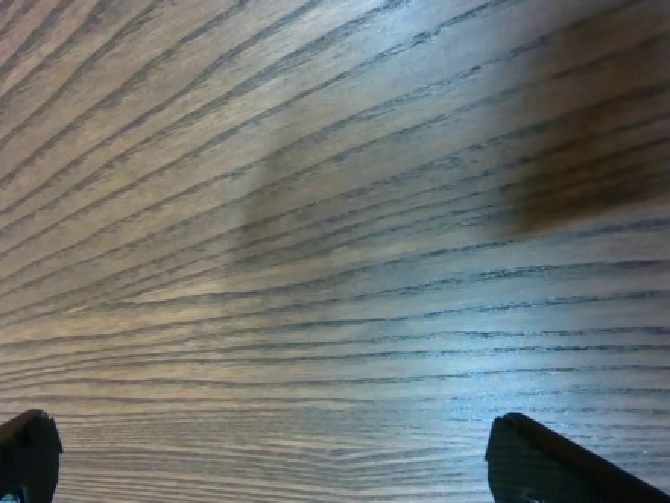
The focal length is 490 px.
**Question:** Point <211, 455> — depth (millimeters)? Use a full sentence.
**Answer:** Seen from the camera, point <211, 455> lies at a depth of 197 millimeters.

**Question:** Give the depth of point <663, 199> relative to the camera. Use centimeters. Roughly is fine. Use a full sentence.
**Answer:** The range from the camera to point <663, 199> is 11 centimeters.

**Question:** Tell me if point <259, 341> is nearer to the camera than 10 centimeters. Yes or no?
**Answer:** No.

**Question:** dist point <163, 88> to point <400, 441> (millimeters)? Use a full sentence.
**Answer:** The distance from point <163, 88> to point <400, 441> is 131 millimeters.

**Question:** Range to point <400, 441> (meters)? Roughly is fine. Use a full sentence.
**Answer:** Point <400, 441> has a depth from the camera of 0.16 meters.

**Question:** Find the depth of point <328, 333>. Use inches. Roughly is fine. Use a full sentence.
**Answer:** The estimated depth of point <328, 333> from the camera is 6 inches.

